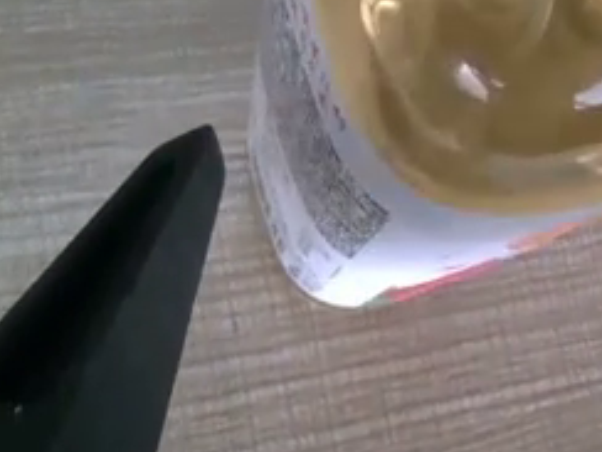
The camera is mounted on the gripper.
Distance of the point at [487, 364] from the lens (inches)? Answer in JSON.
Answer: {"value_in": 8.6}
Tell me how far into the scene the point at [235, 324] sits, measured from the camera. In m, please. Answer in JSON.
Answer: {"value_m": 0.213}
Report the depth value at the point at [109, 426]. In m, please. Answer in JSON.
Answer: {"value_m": 0.088}
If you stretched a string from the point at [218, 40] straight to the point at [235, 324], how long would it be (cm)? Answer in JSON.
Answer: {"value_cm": 7.8}
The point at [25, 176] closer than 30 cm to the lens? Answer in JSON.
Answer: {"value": true}
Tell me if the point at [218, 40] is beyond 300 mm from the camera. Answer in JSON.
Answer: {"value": false}
